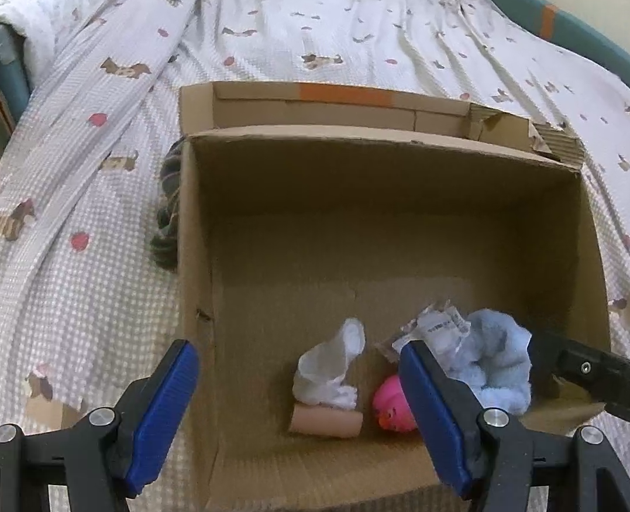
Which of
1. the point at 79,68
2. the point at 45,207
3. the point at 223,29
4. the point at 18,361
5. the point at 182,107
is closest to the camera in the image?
the point at 182,107

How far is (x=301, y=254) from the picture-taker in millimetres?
273

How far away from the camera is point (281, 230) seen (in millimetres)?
274

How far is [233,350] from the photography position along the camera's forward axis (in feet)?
0.805

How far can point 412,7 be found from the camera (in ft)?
3.125

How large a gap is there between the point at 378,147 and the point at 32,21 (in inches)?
18.96

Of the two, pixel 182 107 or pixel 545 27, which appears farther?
pixel 545 27

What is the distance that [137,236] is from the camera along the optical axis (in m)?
0.310

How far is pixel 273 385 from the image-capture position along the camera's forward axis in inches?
9.55

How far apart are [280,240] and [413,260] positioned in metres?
0.109

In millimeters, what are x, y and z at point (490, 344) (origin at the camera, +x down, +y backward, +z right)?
(67, -242, 132)

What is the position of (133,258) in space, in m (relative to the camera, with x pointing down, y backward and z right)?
(0.003, -0.296, -0.163)

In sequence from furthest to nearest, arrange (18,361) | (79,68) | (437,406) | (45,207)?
1. (79,68)
2. (45,207)
3. (18,361)
4. (437,406)

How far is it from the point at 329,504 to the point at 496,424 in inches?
4.33

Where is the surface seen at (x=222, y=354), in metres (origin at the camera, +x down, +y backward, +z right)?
(0.070, -0.243, -0.065)

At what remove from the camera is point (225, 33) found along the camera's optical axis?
2.006ft

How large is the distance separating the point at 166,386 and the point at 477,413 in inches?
3.20

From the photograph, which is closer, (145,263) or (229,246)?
(229,246)

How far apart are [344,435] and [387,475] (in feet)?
0.227

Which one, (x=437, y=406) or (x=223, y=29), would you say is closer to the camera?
(x=437, y=406)

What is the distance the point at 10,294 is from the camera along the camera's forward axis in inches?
9.73

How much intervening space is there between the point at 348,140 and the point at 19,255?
330 mm

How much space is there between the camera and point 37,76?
340 mm
